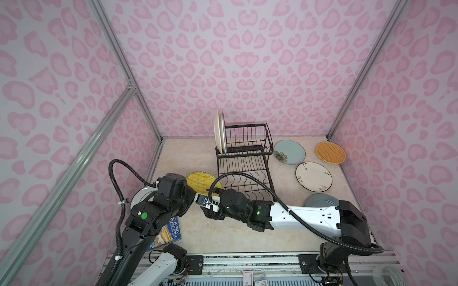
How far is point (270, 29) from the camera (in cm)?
79.6
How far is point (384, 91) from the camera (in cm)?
82.3
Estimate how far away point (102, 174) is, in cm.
76.0
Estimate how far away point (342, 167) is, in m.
1.12
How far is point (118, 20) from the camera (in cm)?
75.1
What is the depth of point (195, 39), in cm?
81.8
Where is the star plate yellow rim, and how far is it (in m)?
(216, 122), 0.725 m
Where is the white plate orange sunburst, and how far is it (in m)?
(224, 141), 0.927 m
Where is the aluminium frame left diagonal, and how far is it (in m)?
(59, 192), 0.536 m
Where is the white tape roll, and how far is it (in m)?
(399, 280), 0.693 m
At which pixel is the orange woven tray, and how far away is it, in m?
(331, 153), 1.127 m
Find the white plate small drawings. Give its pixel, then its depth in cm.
(312, 176), 102.4 cm
